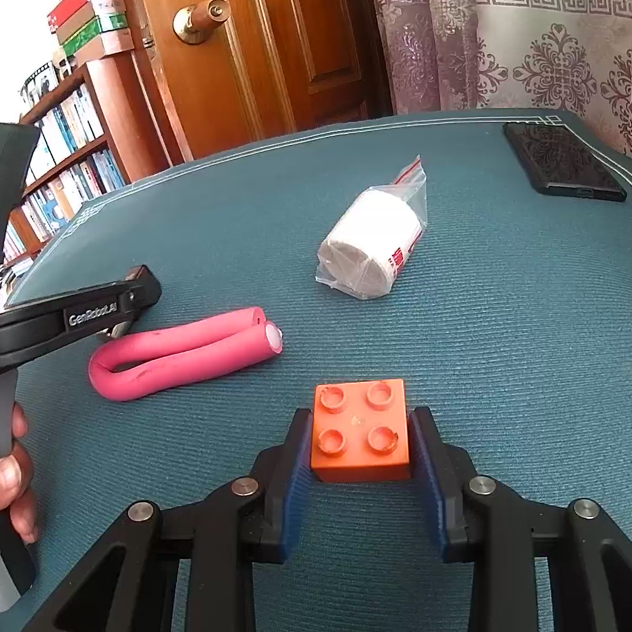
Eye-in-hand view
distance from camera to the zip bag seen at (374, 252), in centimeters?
14.4 centimeters
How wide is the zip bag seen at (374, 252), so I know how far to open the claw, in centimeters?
3.5 centimeters
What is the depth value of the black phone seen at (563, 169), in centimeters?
22.0 centimeters
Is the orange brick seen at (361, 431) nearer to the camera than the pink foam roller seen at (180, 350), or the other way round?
the orange brick
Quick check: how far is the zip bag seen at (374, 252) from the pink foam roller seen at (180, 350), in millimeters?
104 millimeters
